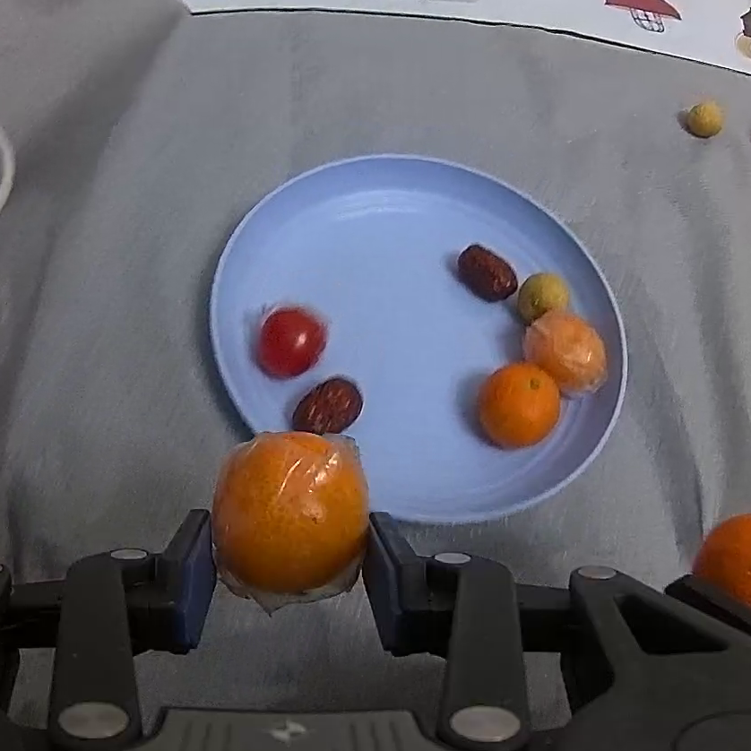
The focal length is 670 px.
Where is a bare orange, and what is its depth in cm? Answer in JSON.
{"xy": [520, 406], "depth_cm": 27.4}
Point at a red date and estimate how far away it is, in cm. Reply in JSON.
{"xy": [328, 406], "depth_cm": 27.9}
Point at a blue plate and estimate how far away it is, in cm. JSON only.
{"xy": [365, 214], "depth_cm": 34.6}
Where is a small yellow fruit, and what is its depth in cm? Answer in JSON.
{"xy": [704, 117], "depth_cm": 40.1}
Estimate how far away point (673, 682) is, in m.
0.061
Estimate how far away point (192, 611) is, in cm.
10.1
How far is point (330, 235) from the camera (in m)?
0.338
